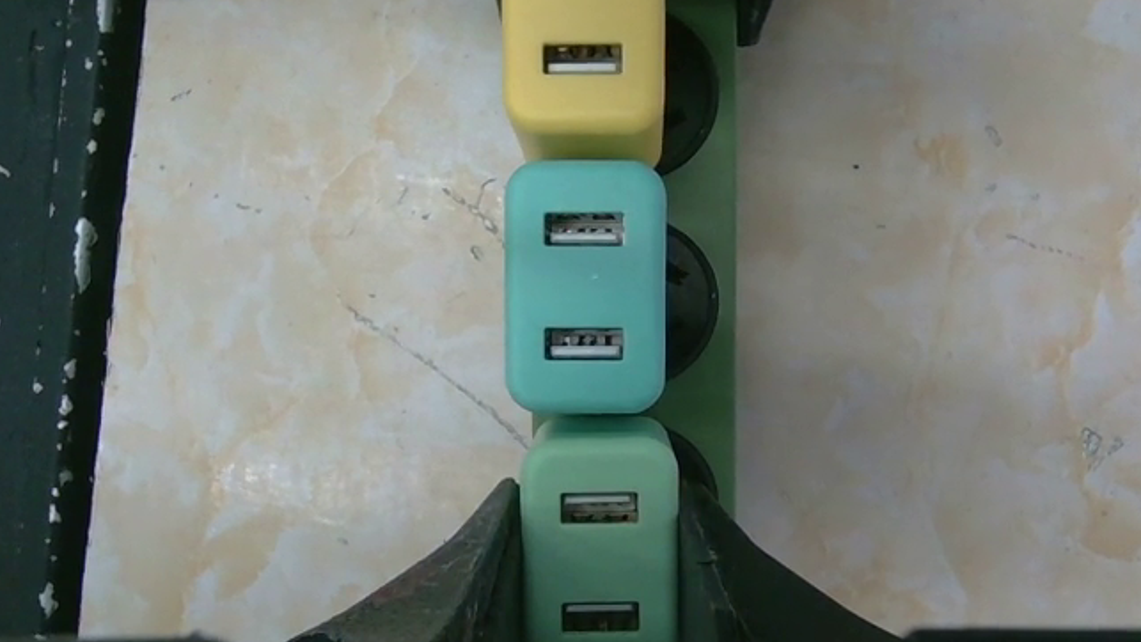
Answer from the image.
(1) Looking at this photo, what's the depth of the yellow plug near (x=581, y=7)? (Unit: millimetres) No need to be exact. Tell me briefly.
Solution: Roughly 117 mm from the viewpoint.
(2) The teal plug near (x=584, y=206) less wide than 54 mm? Reply YES or NO.
Solution: YES.
(3) Quick one: depth of the teal plug near (x=584, y=206)? (Unit: millimetres) No need to be exact. Answer in a sentence.
Solution: I'd estimate 119 mm.
(4) How long is it, the teal plug near (x=584, y=206)? (Unit: millimetres) No need to be exact. Tell me briefly.
Solution: Maybe 39 mm.
